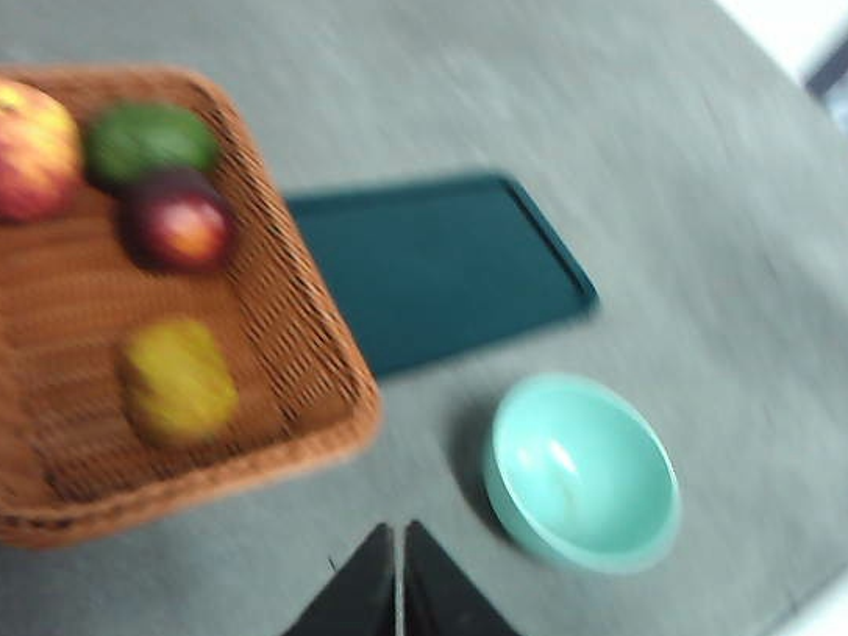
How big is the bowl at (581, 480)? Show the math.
Physical size ≈ 12.2 cm
Opposite edges: (486, 452), (678, 493)
Size in the image = √((678 - 486)² + (493 - 452)²) = 196 px
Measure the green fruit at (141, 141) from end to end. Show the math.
Physical size ≈ 7.4 cm
Opposite edges: (86, 150), (210, 130)
Size in the image = √((210 - 86)² + (150 - 130)²) = 126 px
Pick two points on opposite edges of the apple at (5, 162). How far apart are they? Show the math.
Physical size ≈ 7.7 cm
Opposite edges: (5, 78), (5, 219)
Size in the image = 219 - 78 = 141 px
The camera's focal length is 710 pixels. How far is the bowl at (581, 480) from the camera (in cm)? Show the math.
Depth = focal length · physical size / size in the image = 710 · 12.2 / 196 = 44.2 cm
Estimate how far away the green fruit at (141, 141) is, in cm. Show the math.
Depth = focal length · physical size / size in the image = 710 · 7.4 / 126 = 41.7 cm
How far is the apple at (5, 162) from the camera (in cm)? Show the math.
Depth = focal length · physical size / size in the image = 710 · 7.7 / 141 = 38.8 cm
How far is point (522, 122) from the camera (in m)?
0.686
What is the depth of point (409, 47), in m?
0.689
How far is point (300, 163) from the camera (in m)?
0.549
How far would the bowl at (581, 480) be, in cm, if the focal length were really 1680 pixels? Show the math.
Depth = focal length · physical size / size in the image = 1680 · 12.2 / 196 = 104.6 cm
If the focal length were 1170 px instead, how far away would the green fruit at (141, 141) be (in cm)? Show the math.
Depth = focal length · physical size / size in the image = 1170 · 7.4 / 126 = 68.7 cm
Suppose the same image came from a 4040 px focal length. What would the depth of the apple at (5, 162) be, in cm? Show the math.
Depth = focal length · physical size / size in the image = 4040 · 7.7 / 141 = 220.6 cm
